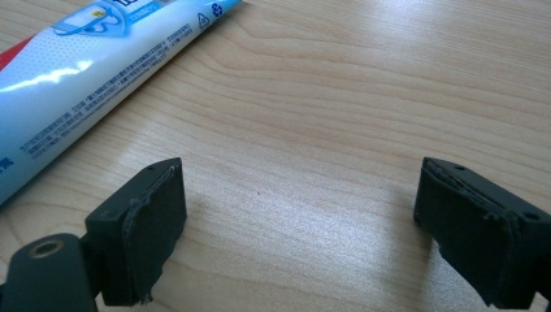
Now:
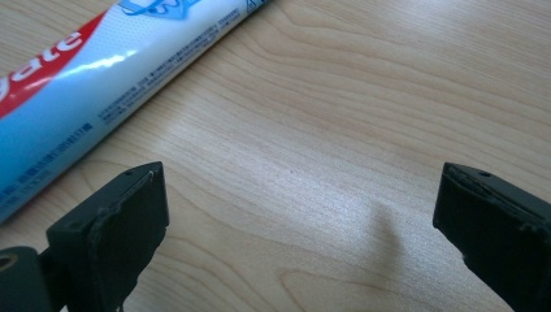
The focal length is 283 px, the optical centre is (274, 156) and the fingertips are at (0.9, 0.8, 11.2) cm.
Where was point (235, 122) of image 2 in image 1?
[192, 144]
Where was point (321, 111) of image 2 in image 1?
[288, 122]
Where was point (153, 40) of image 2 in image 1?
[90, 60]
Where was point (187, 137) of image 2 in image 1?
[137, 165]
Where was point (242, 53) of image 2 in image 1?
[198, 70]
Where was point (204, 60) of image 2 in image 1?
[156, 81]
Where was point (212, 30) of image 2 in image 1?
[160, 47]
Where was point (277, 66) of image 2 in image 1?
[236, 81]
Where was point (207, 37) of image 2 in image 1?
[155, 54]
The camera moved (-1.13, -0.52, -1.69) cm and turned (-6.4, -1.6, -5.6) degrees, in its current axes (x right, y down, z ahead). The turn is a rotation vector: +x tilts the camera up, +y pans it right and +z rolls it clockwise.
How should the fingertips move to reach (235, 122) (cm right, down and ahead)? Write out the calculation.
In image 1: (192, 144)
Lens distortion: small
Without the rotation = (192, 144) rotated by (6.4, 1.6, 5.6) degrees = (203, 105)
Shift in x = 203 − 235 = -32 px
Pixels from centre = 203 − 274 = -71 px
Depth = (focal length × move right − pixels from centre × move ahead) ÷ shift = (283 × (-1.13) − (-71) × (-1.69)) ÷ (-32) = (-319.79 − 119.99) ÷ (-32) = -439.78 ÷ (-32) = 13.7 cm
Right of the camera = (x − centre x) × depth ÷ focal length = (235 − 274) × 13.7 ÷ 283 = -1.9 cm
Down from the camera = (y − centre y) × depth ÷ focal length = (122 − 156) × 13.7 ÷ 283 = -1.6 cm
Offset = (right, down, depth) − fingertips = (-1.9, -1.6, 13.7) − (0.9, 0.8, 11.2) = (-2.8, -2.4, 2.5) cm
Is that point where the fingertips would close? no
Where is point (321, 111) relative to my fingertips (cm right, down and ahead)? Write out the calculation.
In image 1: (288, 122)
Lens distortion: small
Without the rotation = (288, 122) rotated by (6.4, 1.6, 5.6) degrees = (301, 91)
Shift in x = 301 − 321 = -20 px
Pixels from centre = 301 − 274 = 27 px
Depth = (focal length × move right − pixels from centre × move ahead) ÷ shift = (283 × (-1.13) − 27 × (-1.69)) ÷ (-20) = (-319.79 − (-45.63)) ÷ (-20) = -274.16 ÷ (-20) = 13.7 cm
Right of the camera = (x − centre x) × depth ÷ focal length = (321 − 274) × 13.7 ÷ 283 = 2.3 cm
Down from the camera = (y − centre y) × depth ÷ focal length = (111 − 156) × 13.7 ÷ 283 = -2.2 cm
Offset = (right, down, depth) − fingertips = (2.3, -2.2, 13.7) − (0.9, 0.8, 11.2) = (1.4, -3.0, 2.5) cm
Is that point where the fingertips would close? no
